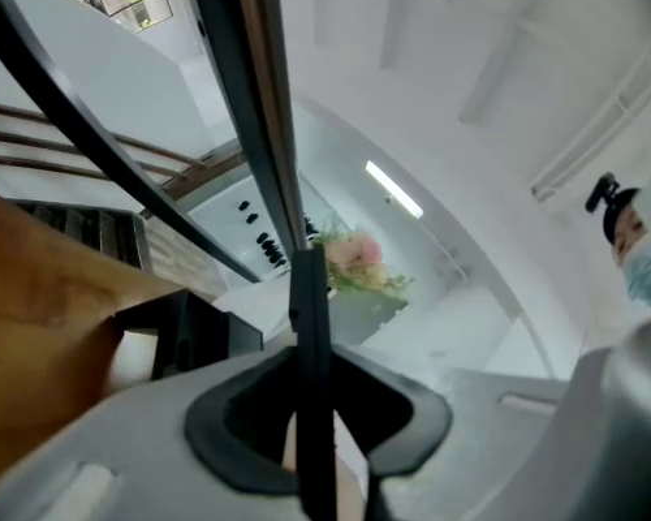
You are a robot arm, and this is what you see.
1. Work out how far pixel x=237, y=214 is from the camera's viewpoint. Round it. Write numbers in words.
Three hundred fifty-five centimetres
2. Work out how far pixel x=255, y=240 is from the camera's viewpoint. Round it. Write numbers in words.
Three hundred fifty-one centimetres
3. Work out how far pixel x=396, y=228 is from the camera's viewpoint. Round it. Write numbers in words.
Three hundred sixty-nine centimetres
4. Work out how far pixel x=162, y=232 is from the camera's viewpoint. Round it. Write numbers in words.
One hundred seventy-six centimetres
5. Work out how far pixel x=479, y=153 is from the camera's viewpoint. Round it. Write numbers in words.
One hundred seventy-seven centimetres
